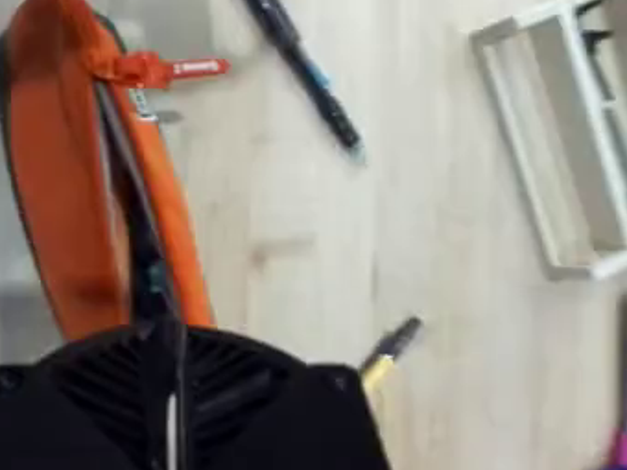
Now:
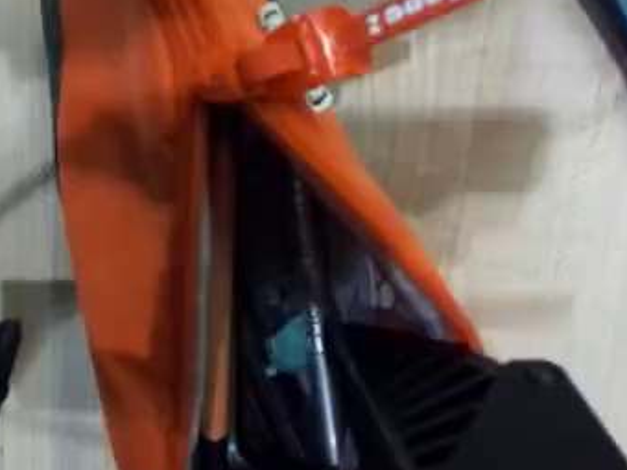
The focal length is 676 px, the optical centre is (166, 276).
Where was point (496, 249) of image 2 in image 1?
[270, 210]
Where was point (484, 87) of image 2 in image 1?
[251, 115]
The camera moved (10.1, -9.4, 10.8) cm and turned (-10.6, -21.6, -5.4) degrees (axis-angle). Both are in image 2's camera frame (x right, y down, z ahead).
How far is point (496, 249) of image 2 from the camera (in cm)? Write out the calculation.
In image 1: (270, 210)
Lens distortion: small
Corrected for the turn = (270, 210) rotated by (10.6, 21.6, 5.4) degrees = (587, 84)
Disparity in y = 84 - 249 = -165 px
Pixels from centre = 84 - 276 = -192 px
Depth = (focal length * move down - pixels from centre * move ahead) / disparity = (676 * (-9.4) - (-192) * 10.8) / (-165) = (-6354.4 - (-2073.6)) / (-165) = -4280.8 / (-165) = 25.9 cm
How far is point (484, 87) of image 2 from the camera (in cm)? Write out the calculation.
In image 1: (251, 115)
Lens distortion: small
Corrected for the turn = (251, 115) rotated by (10.6, 21.6, 5.4) degrees = (581, -36)
Disparity in y = -36 - 87 = -123 px
Pixels from centre = -36 - 276 = -312 px
Depth = (focal length * move down - pixels from centre * move ahead) / disparity = (676 * (-9.4) - (-312) * 10.8) / (-123) = (-6354.4 - (-3369.6)) / (-123) = -2984.8 / (-123) = 24.3 cm
